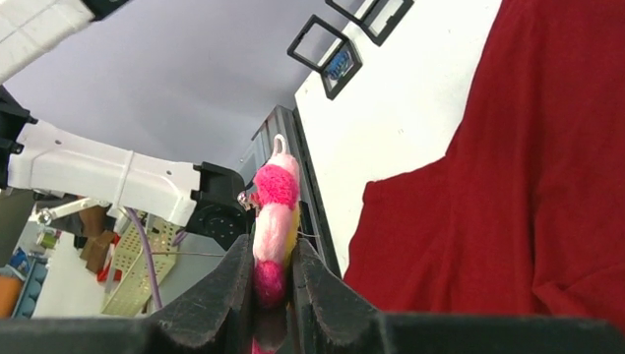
Prompt: What is the distance between the camera and the brooch seen at [273, 223] in inches? Answer in JSON.
Response: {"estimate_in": 4.7}

Prompt: Could you work out the distance between the garment seen at [576, 153] and the brooch seen at [273, 223] in inches? Answer in JSON.
Response: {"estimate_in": 10.7}

Prompt: Length of the straight line joining point [226, 86] and point [386, 8] in inches? Answer in JSON.
Response: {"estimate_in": 11.7}

Prompt: Compare point [197, 255] with the garment seen at [576, 153]: which one is closer to the camera? Answer in JSON.
Response: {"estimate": "garment seen at [576, 153]"}

